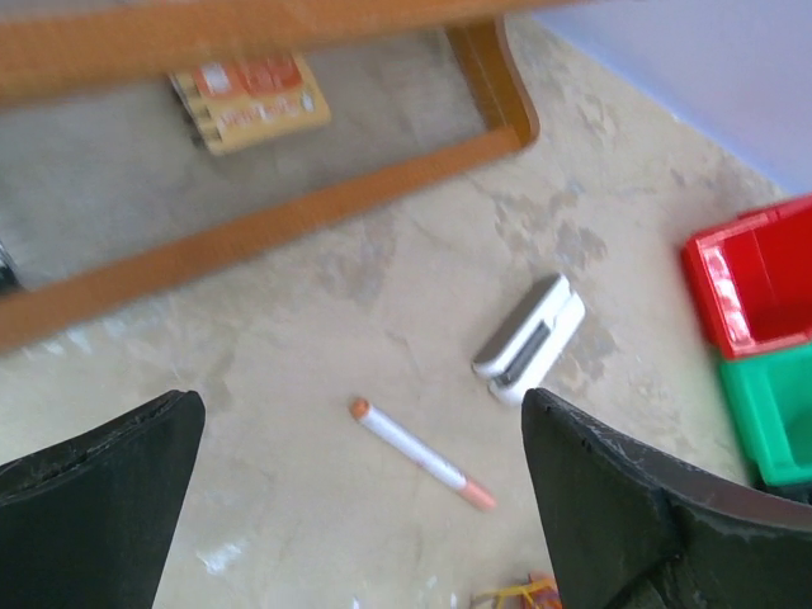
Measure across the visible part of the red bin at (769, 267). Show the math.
Real size: about 12.7 cm
Opposite edges: (752, 211), (793, 345)
Apparent size = sqrt((793 - 752)^2 + (345 - 211)^2) = 140 px
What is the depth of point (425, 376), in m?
0.368
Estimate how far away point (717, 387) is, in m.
0.534
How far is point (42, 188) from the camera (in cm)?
26.8
